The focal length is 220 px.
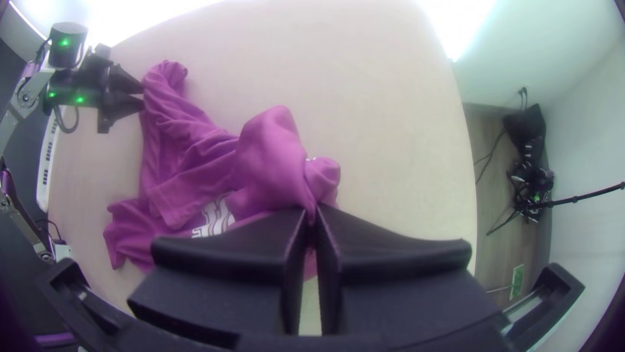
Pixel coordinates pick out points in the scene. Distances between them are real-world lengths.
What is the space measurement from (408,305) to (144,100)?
0.380 metres

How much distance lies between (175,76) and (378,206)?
0.358 metres

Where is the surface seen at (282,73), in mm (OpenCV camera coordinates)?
(-46, -113, 321)

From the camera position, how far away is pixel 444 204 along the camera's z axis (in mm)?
244

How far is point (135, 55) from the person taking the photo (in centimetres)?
40.7

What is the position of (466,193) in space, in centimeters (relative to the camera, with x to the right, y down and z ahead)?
(20.4, 5.8, 24.3)

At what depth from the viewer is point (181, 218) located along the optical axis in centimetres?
23.8

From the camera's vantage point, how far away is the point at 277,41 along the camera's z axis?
343mm

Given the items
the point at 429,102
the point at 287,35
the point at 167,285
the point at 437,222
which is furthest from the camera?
the point at 287,35

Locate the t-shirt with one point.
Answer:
(271, 156)

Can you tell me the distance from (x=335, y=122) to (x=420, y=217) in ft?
0.536

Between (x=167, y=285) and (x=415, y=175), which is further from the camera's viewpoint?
(x=415, y=175)

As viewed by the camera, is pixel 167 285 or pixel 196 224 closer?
pixel 167 285

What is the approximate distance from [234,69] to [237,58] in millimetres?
22

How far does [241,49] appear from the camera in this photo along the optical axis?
1.141 feet

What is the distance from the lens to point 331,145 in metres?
0.282

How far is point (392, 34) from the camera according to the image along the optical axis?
32.5cm

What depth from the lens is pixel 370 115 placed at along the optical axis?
0.944 ft
